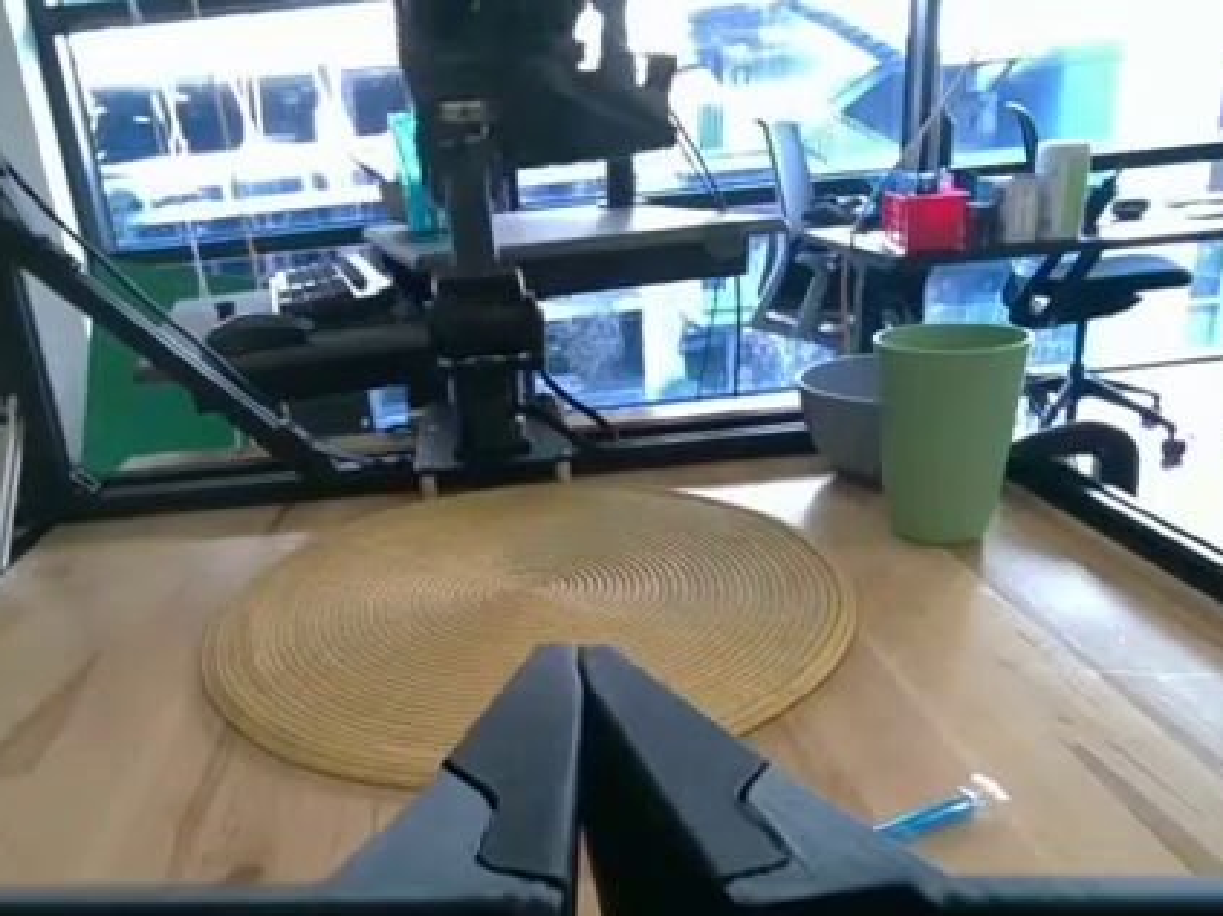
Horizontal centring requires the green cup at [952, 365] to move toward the left.
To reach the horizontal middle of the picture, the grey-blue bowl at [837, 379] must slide left.
